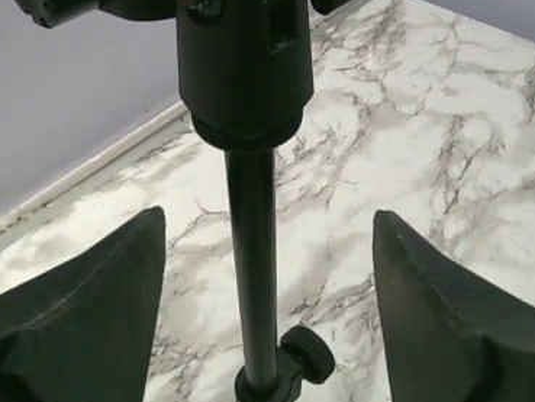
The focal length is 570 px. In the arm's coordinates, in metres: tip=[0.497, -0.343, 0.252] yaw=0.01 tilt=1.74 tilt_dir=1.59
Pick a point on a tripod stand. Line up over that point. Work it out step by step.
Tripod stand: at (250, 219)
Spot straight below the gripper: (269, 224)
Offset right in the image ≈ -0.003 m
Offset up in the image ≈ -0.017 m
Image right, in the arm's axes = (cos(yaw), sin(yaw)) = (cos(0.01), sin(0.01)) = (1.000, 0.010)
Image up, in the arm's axes = (-sin(yaw), cos(yaw)) = (-0.010, 1.000)
Move = offset right × image right + offset up × image up = -0.003 × (1.000, 0.010) + (-0.017) × (-0.010, 1.000) = (-0.003, -0.017) m
Target = tip + move = (0.497, -0.343) + (-0.003, -0.017) = (0.494, -0.360) m
Distance to move = √((-0.003)² + (-0.017)²) = 0.017 m
Already lined up (within 0.02 m)? 0.017 < 0.02, so yes
